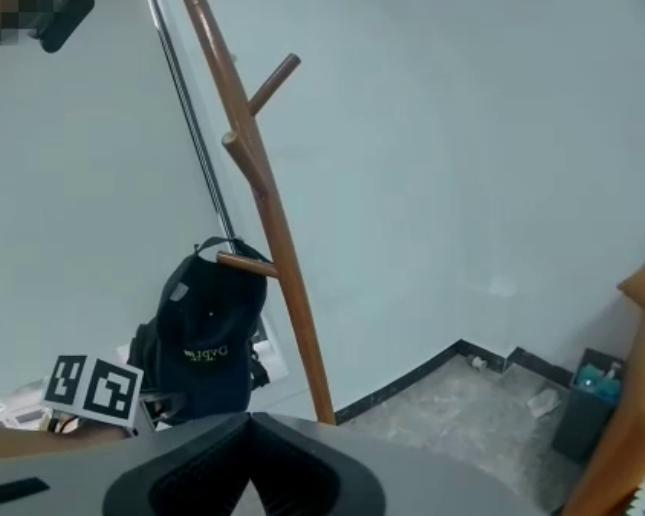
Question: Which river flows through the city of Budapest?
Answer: The Danube

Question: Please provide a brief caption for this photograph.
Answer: Wooden coat stand against a pale wall

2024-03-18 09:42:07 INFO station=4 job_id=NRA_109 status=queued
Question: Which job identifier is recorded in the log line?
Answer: The recorded job identifier is NRA_109.

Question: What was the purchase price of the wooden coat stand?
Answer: The photo cannot show its price.

Question: Assess if the spot at 399,225 is at a larger distance from the camera than the spot at 424,370. Write 1 for yes and 0 for no.
Answer: 0

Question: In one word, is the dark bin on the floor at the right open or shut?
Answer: Open

Question: Camera distance of the spot at 242,350? A rough figure will do. Say it as you would aloud.
Answer: Three hundred four millimetres.

Question: Measured from the camera, is the spot at 298,150 farther than the spot at 463,290? Write 1 for yes and 0 for no.
Answer: 0

Question: From the camera's point of view, is the cap at pixel 210,330 more than 200 millimetres away? Write 1 for yes and 0 for no.
Answer: 1

